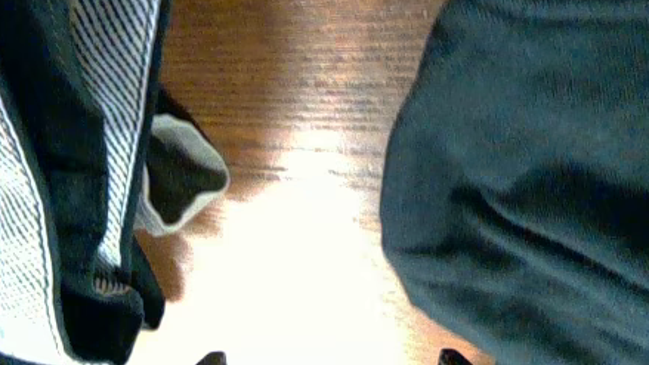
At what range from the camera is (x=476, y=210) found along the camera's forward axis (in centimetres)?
12.9

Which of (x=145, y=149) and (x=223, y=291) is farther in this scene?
(x=223, y=291)

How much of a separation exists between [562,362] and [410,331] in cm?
5.0

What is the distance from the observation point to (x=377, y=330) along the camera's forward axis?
177 millimetres

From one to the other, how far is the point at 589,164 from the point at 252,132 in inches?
3.64

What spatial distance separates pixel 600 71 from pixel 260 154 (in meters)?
0.09

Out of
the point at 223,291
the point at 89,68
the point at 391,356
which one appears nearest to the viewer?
the point at 89,68

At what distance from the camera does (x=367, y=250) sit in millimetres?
156

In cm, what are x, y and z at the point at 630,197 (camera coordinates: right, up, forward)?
(7.2, -0.3, 11.0)

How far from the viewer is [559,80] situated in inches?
4.07

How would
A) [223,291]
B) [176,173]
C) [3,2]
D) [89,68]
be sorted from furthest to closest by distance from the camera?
[223,291] → [176,173] → [89,68] → [3,2]

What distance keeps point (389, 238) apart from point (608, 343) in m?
0.07

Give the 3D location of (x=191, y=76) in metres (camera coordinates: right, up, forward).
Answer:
(-0.039, 0.031, 0.145)

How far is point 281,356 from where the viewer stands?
216 mm

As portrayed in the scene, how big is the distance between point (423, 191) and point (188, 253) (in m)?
0.11

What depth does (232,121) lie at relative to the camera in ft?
0.49

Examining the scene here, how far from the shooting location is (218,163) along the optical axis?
0.519 ft

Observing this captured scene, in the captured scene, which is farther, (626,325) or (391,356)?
(391,356)

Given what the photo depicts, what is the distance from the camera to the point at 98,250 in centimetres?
13.7

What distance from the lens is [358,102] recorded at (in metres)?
0.13

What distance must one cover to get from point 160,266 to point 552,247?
0.534ft

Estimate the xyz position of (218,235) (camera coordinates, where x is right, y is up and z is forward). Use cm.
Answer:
(-4.1, -2.0, 18.4)

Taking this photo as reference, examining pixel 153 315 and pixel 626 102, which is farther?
pixel 153 315
